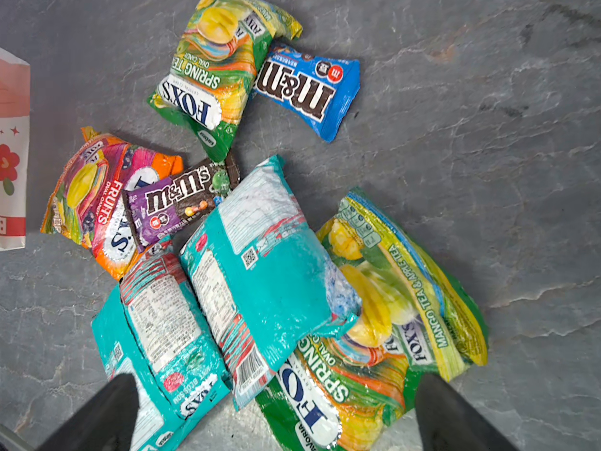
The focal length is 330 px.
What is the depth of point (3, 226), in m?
0.341
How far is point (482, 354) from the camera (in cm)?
19.0
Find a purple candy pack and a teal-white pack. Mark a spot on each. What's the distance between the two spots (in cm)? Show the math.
Purple candy pack: pixel (165, 205), depth ≈ 31.2 cm
Teal-white pack: pixel (275, 294), depth ≈ 21.2 cm
Difference across the image ≈ 11.8 cm
Depth difference = 31.2 − 21.2 = 10.0 cm
Distance = √(difference across the image² + depth difference²) = √(11.8² + 10.0²) = 15.5 cm
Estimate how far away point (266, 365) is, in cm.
20.8
